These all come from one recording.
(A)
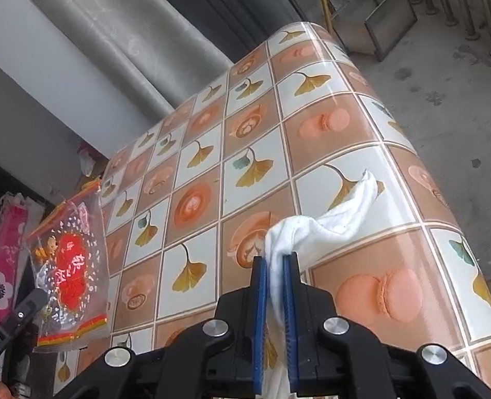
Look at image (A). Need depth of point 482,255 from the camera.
21 inches
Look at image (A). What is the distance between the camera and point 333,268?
9 inches
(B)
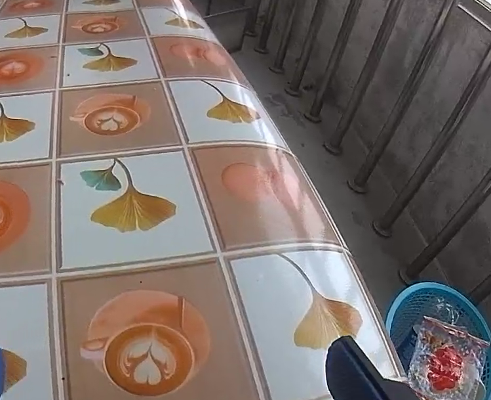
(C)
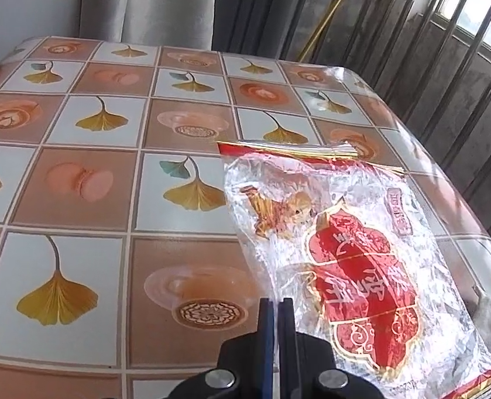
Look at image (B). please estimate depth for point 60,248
8 inches
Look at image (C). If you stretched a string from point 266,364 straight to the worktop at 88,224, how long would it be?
8 inches
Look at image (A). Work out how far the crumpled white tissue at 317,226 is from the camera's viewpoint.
5 inches
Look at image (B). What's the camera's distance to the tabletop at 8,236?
8 inches
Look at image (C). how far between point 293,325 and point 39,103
14 inches
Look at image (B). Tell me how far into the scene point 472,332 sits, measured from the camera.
24 inches
